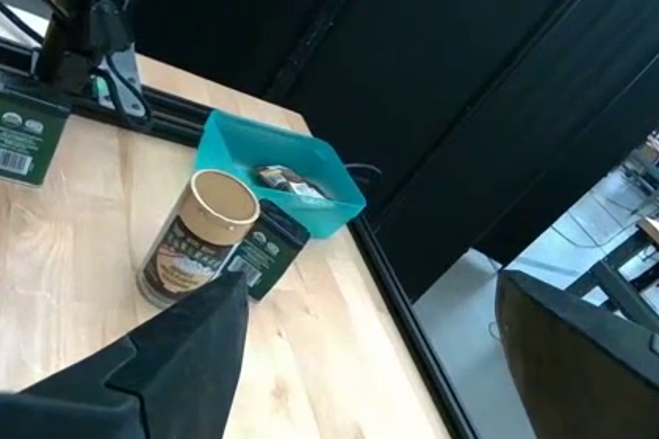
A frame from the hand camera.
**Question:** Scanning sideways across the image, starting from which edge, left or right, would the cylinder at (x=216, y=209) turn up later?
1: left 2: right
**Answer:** 2

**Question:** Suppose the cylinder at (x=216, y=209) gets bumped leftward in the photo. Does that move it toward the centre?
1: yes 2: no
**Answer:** 2

